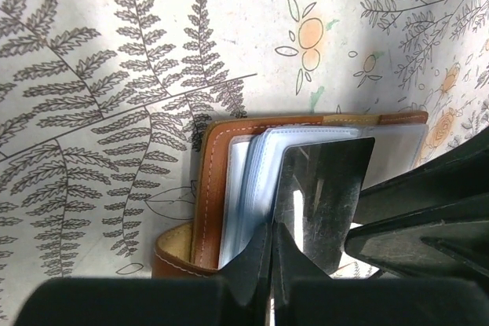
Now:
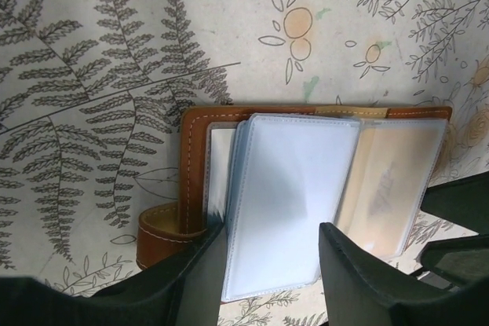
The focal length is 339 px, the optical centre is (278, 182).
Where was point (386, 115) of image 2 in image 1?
[378, 122]
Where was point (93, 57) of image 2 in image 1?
[109, 70]
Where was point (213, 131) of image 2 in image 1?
[234, 146]
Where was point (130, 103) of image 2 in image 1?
[146, 120]
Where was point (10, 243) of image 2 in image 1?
[1, 290]
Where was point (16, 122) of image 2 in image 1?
[16, 148]
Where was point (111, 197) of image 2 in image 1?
[120, 224]
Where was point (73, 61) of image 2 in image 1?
[87, 75]
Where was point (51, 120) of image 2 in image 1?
[58, 143]
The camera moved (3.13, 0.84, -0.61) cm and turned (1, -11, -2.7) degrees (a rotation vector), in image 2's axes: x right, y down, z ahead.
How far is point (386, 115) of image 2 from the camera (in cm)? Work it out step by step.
Match in image 1: (378, 122)
Lens distortion: small
Without the rotation = (378, 122) rotated by (-1, 11, 2.7) degrees = (456, 130)
Disparity in x = 456 − 386 = 70 px
Pixels from centre = 456 − 278 = 178 px
Depth = (focal length × move right − pixels from centre × move ahead) ÷ disparity = (339 × 3.13 − 178 × (-0.61)) ÷ 70 = (1061.07 − (-108.58)) ÷ 70 = 1169.65 ÷ 70 = 16.7 cm
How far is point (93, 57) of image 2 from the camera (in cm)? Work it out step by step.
Match in image 1: (109, 70)
Lens distortion: small
Without the rotation = (109, 70) rotated by (-1, 11, 2.7) degrees = (189, 78)
Disparity in x = 189 − 93 = 96 px
Pixels from centre = 189 − 278 = -89 px
Depth = (focal length × move right − pixels from centre × move ahead) ÷ disparity = (339 × 3.13 − (-89) × (-0.61)) ÷ 96 = (1061.07 − 54.29) ÷ 96 = 1006.78 ÷ 96 = 10.5 cm
